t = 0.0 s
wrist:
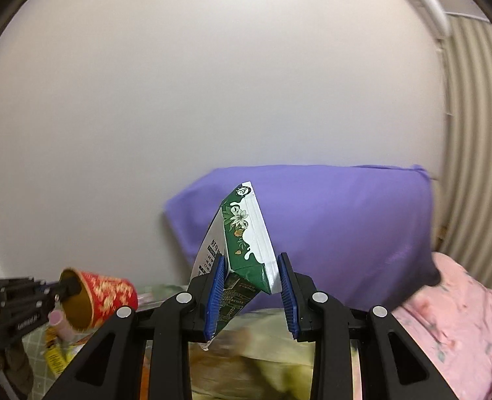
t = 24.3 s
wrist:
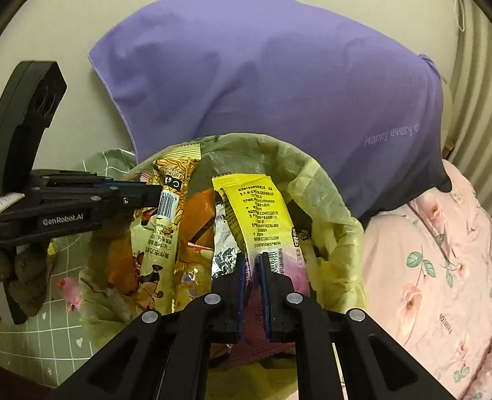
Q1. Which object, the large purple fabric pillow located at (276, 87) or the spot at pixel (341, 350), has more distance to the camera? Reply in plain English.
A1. It's the large purple fabric pillow located at (276, 87).

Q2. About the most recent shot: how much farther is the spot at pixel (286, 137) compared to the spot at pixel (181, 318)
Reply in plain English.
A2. Depth difference is 22.1 cm.

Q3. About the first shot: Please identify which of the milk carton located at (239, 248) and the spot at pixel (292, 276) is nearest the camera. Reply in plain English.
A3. The spot at pixel (292, 276), it seems.

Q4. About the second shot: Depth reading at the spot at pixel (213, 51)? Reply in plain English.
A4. 19.4 cm from the camera.

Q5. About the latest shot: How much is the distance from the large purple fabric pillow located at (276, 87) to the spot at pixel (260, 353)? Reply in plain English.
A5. Straight line: 27.7 cm.

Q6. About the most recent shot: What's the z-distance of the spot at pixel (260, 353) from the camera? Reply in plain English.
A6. Depth: 9.0 cm.

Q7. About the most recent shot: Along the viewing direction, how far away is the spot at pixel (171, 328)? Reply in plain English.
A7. Around 6.5 cm.

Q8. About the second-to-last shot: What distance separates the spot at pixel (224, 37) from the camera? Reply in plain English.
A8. 31.0 cm or so.

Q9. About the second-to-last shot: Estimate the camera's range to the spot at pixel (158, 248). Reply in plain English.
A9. Depth: 39.9 cm.

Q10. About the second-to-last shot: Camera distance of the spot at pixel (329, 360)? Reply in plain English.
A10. Roughly 4.3 cm from the viewpoint.

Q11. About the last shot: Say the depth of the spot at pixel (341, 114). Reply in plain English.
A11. Close to 30.3 cm.

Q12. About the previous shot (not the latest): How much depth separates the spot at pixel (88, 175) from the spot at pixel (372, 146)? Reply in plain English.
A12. Roughly 26.9 cm farther from the camera.

